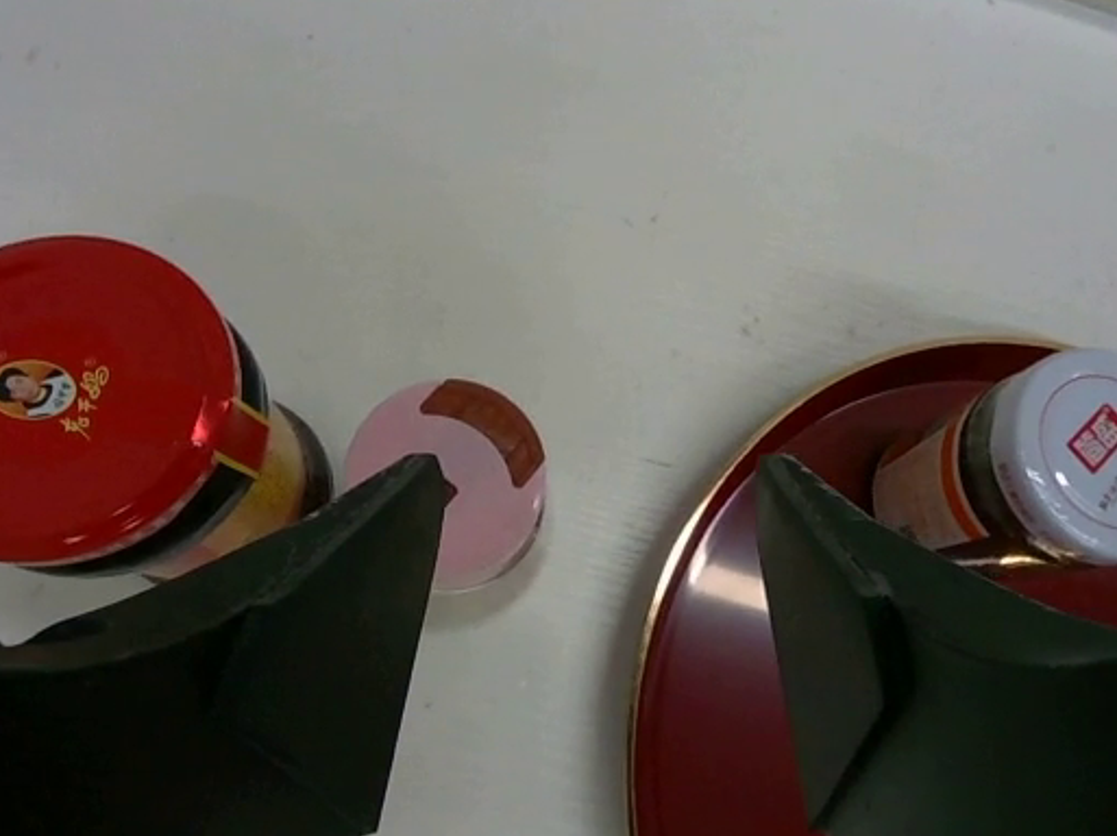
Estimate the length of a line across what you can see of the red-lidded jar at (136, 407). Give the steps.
Actual span: about 6.5 cm
Edge pixels: (136, 247), (136, 569)
Apparent span = 569 - 247 = 322 px
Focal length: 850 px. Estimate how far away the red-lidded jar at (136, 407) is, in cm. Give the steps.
Depth = focal length * actual span / apparent span = 850 * 6.5 / 322 = 17.2 cm
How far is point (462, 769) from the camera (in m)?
0.274
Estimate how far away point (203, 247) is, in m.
0.312
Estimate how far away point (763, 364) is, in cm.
33.4
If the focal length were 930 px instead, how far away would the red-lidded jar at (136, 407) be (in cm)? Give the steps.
Depth = focal length * actual span / apparent span = 930 * 6.5 / 322 = 18.8 cm
